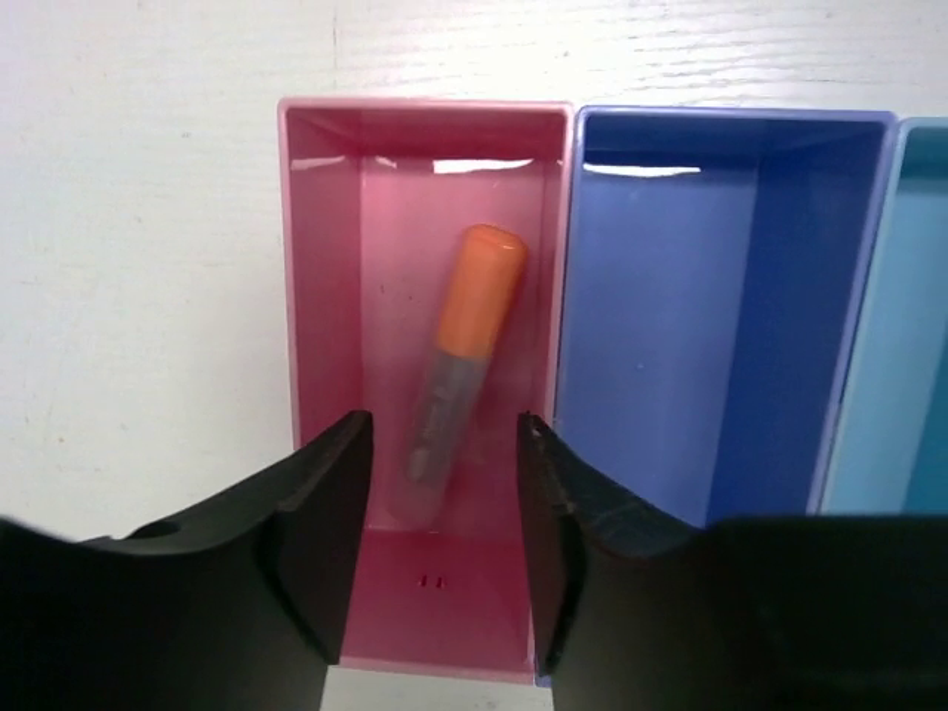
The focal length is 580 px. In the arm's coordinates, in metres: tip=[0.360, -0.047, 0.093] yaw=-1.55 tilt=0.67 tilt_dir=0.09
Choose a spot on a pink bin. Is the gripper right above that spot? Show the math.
Pink bin: pixel (387, 178)
Going straight down, the gripper lands at: (460, 369)
Offset right in the picture: about -0.028 m
Offset up in the picture: about 0.069 m
Picture right, in the arm's axes = (cos(yaw), sin(yaw)) = (cos(-1.55), sin(-1.55)) = (0.021, -1.000)
Picture up, in the arm's axes = (-sin(yaw), cos(yaw)) = (1.000, 0.021)
Move = offset right * picture right + offset up * picture up = -0.028 * (0.021, -1.000) + 0.069 * (1.000, 0.021) = (0.068, 0.029) m
Target = tip + move = (0.360, -0.047) + (0.068, 0.029) = (0.428, -0.018) m
Length of the move = sqrt(0.068^2 + 0.029^2) = 0.074 m
Lined up (within 0.02 m)? 0.074 >= 0.02, so no
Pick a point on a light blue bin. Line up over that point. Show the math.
Light blue bin: pixel (890, 451)
Going straight down, the gripper lands at: (460, 369)
Offset right in the picture: about 0.165 m
Offset up in the picture: about -0.033 m
Picture right, in the arm's axes = (cos(yaw), sin(yaw)) = (cos(-1.55), sin(-1.55)) = (0.021, -1.000)
Picture up, in the arm's axes = (-sin(yaw), cos(yaw)) = (1.000, 0.021)
Move = offset right * picture right + offset up * picture up = 0.165 * (0.021, -1.000) + (-0.033) * (1.000, 0.021) = (-0.030, -0.166) m
Target = tip + move = (0.360, -0.047) + (-0.030, -0.166) = (0.330, -0.213) m
Length of the move = sqrt((-0.030)^2 + (-0.166)^2) = 0.169 m
Lined up before moving (within 0.02 m)? 0.169 >= 0.02, so no
